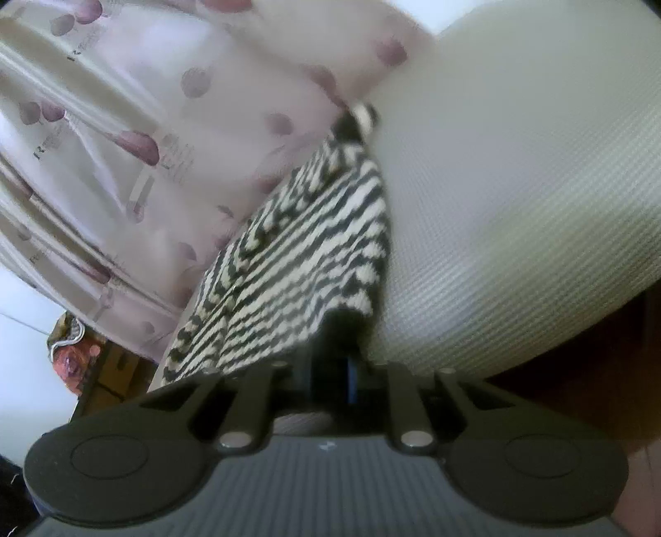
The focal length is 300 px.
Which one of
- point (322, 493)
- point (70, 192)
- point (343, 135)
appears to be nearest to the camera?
point (322, 493)

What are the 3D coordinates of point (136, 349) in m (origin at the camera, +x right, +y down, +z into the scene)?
(-0.851, 0.321, 1.179)

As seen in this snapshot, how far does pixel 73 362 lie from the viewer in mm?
1035

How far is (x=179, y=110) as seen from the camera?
0.616 meters

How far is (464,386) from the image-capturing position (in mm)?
78

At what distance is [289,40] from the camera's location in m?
0.506

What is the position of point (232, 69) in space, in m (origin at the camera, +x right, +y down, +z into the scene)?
(-0.216, -0.474, 0.570)

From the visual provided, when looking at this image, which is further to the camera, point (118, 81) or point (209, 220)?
point (209, 220)

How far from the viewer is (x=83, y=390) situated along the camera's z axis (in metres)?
0.975

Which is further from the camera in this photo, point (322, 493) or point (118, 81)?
point (118, 81)

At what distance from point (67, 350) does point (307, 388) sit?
155.1 cm

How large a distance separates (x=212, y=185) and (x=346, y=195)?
588 mm

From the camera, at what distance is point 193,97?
604 mm

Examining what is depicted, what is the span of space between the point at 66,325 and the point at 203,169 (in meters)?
1.111

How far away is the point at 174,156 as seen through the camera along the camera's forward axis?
66.0 cm

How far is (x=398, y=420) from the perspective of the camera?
6.3cm

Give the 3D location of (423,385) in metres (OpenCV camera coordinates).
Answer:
(0.028, 0.031, 0.084)

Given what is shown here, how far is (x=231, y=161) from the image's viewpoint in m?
0.708

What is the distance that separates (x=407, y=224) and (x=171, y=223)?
34.02 inches

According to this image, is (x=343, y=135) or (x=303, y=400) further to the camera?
(x=343, y=135)

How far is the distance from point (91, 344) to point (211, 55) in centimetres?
129.6

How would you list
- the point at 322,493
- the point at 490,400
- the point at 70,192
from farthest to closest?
the point at 70,192 → the point at 490,400 → the point at 322,493

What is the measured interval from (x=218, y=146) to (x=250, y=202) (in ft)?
0.571
